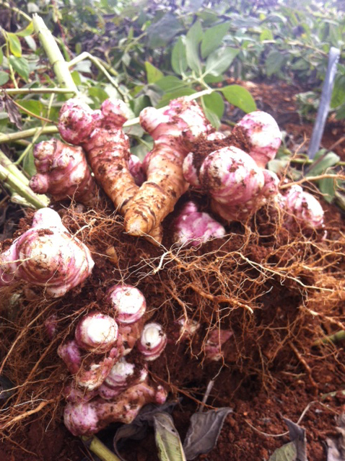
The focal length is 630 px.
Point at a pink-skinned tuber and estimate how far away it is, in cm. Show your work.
Pixel: (164, 163)
Edge pixels: (141, 235), (184, 99)
Apparent span = sqrt((184 - 141)^2 + (235 - 99)^2) = 143 px
Actual span: about 12.9 cm
Distance = focal length * actual span / apparent span = 630 * 12.9 / 143 = 56.8 cm
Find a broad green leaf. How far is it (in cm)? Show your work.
Pixel: (194, 47)
Edge pixels: (194, 71), (195, 22)
Apparent span = sqrt((195 - 194)^2 + (71 - 22)^2) = 49 px
Actual span: about 6.0 cm
Distance = focal length * actual span / apparent span = 630 * 6.0 / 49 = 77.1 cm
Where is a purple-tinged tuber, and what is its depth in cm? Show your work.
Pixel: (110, 409)
Edge pixels: (65, 424), (164, 391)
Apparent span = sqrt((164 - 65)^2 + (424 - 391)^2) = 104 px
Actual span: about 8.7 cm
Distance = focal length * actual span / apparent span = 630 * 8.7 / 104 = 52.7 cm
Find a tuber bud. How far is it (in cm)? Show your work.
Pixel: (62, 172)
Edge pixels: (35, 146), (93, 200)
Apparent span = sqrt((93 - 35)^2 + (200 - 146)^2) = 79 px
Actual span: about 6.9 cm
Distance = focal length * actual span / apparent span = 630 * 6.9 / 79 = 55.0 cm
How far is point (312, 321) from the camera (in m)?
0.596
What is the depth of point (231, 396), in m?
0.568
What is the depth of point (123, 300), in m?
0.503
